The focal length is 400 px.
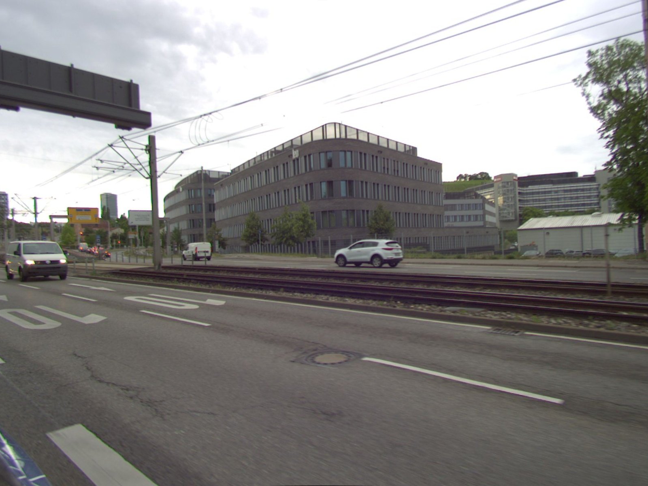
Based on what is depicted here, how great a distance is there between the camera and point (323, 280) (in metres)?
15.9

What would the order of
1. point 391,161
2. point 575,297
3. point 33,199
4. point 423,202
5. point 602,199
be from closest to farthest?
point 575,297 < point 602,199 < point 33,199 < point 391,161 < point 423,202

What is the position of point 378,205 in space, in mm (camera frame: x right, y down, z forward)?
(7289, -4851, 54356)

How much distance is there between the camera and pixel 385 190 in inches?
2212

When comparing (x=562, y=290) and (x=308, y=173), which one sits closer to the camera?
(x=562, y=290)

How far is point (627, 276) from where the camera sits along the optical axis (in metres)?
14.8

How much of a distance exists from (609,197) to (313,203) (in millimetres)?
30986

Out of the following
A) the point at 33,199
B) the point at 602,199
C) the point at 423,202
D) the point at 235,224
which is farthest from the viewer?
the point at 235,224

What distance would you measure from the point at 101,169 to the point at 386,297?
19694 millimetres

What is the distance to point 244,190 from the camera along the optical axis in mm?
67393

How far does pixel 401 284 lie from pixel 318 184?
3883 centimetres

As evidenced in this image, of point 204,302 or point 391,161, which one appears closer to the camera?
point 204,302

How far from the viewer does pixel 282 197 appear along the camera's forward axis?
57031mm

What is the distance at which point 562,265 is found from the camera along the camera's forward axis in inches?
857

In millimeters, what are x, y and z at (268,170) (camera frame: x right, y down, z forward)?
(-8213, -10503, 60258)

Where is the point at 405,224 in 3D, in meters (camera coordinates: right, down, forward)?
(12.00, -2.63, 59.65)

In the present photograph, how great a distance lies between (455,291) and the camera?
420 inches

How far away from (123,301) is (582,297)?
39.5 ft

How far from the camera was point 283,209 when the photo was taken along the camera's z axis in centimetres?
5721

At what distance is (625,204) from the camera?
3549cm

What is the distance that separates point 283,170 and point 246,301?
47.7m

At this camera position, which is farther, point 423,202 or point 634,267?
point 423,202

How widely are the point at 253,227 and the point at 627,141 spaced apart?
4390 centimetres
